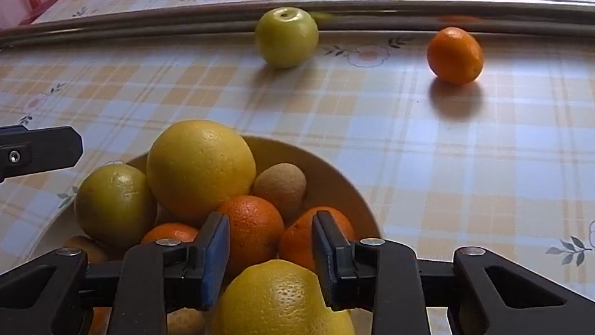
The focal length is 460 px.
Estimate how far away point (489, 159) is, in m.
0.236
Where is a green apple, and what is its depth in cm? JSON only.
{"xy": [287, 37], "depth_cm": 32.7}
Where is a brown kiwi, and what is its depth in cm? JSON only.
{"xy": [281, 190], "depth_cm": 22.6}
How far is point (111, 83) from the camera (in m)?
0.404
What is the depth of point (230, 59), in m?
0.382
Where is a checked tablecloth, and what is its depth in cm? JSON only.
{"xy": [566, 127], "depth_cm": 23.4}
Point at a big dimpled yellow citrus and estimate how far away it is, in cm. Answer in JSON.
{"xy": [281, 308], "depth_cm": 14.8}
